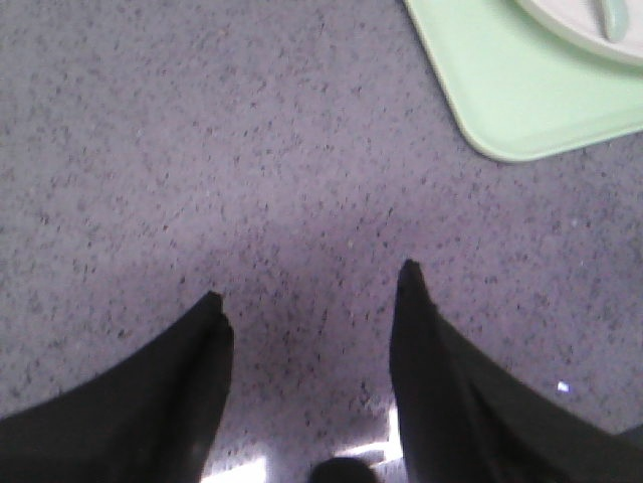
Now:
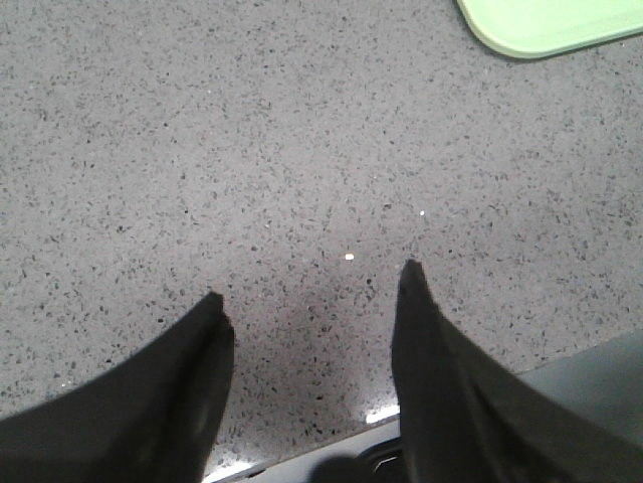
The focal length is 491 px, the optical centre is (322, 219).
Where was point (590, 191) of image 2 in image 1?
[574, 298]
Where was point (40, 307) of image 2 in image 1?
hidden
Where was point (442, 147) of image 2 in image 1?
[434, 252]
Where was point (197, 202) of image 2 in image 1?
hidden
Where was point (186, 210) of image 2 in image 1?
hidden
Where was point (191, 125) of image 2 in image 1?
[192, 231]
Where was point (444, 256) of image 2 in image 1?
hidden
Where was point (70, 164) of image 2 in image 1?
[75, 273]
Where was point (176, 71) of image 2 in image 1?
[177, 175]
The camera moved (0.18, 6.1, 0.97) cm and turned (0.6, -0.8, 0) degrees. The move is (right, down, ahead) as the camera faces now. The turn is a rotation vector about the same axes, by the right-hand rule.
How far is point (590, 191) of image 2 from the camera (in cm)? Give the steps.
Match in image 1: (574, 298)
Lens distortion: small
Without the rotation = (574, 298) rotated by (-0.6, 0.8, 0) degrees = (583, 304)
Parallax in y = 304 − 191 = 113 px
Pixels from centre = 304 − 219 = 85 px
Depth = (focal length × move down − pixels from centre × move ahead) ÷ parallax = (491 × 6.1 − 85 × 0.97) ÷ 113 = (2995.1 − 82.45) ÷ 113 = 2912.65 ÷ 113 = 25.8 cm
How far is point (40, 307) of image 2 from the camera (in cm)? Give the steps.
Match in image 1: hidden, so can't triangulate
Depth by eye ≈ 23.6 cm
